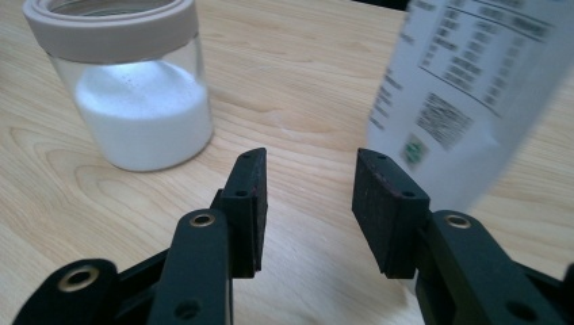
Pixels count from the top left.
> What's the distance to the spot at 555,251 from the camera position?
Looks like 160 mm.
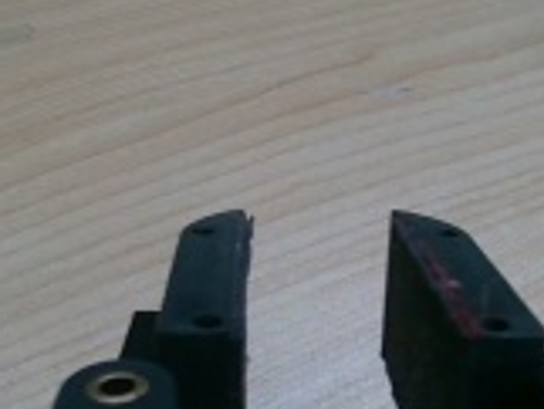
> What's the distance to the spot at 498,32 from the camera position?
Looks like 280 mm.
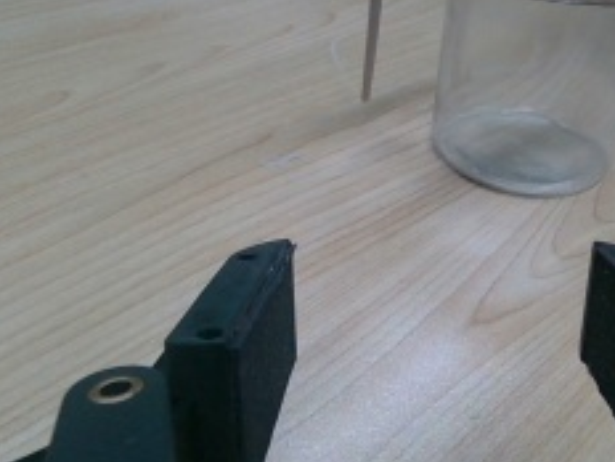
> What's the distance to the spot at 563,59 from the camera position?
Looks like 183 mm.
